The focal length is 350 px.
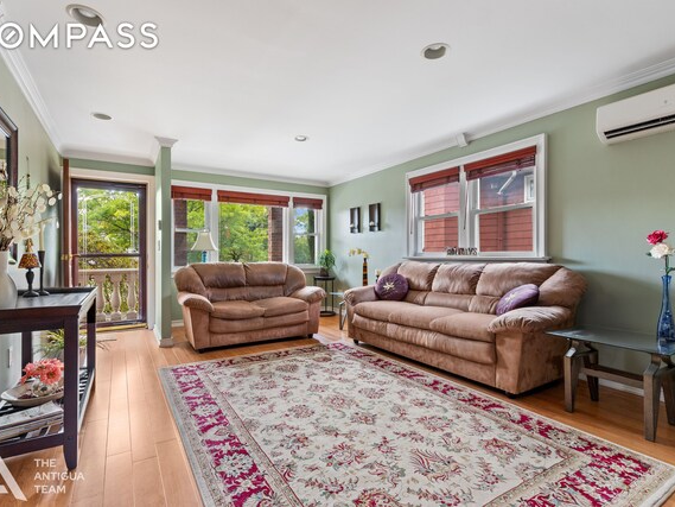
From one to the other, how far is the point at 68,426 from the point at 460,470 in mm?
2006

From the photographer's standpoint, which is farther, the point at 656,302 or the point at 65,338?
the point at 656,302

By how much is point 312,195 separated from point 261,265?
6.85ft

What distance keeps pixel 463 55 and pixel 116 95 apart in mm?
2872

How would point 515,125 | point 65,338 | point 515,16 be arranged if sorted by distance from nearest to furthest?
1. point 65,338
2. point 515,16
3. point 515,125

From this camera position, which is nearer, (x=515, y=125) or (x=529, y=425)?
(x=529, y=425)

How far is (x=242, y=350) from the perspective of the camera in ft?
12.9

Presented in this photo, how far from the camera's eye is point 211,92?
2985 mm

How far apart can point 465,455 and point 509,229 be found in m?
2.65

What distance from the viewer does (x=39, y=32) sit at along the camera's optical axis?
2158mm

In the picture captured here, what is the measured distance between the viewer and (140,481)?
168 cm

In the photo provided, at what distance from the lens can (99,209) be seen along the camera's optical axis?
4.89m

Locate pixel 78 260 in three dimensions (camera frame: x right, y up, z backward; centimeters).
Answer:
(-360, -10, -475)

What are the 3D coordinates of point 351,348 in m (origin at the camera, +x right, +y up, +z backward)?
(0.16, -1.10, -4.07)

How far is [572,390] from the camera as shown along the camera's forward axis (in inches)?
99.4

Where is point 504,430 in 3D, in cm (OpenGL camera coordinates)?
(104, -110, -222)

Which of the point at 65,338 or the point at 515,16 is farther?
the point at 515,16

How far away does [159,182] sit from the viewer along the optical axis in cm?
436

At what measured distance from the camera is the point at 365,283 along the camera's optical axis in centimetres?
567

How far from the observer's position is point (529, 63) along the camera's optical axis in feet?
8.60

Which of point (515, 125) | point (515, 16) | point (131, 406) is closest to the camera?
point (515, 16)

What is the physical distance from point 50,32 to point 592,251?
439cm

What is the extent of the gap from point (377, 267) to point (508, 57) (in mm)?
3493
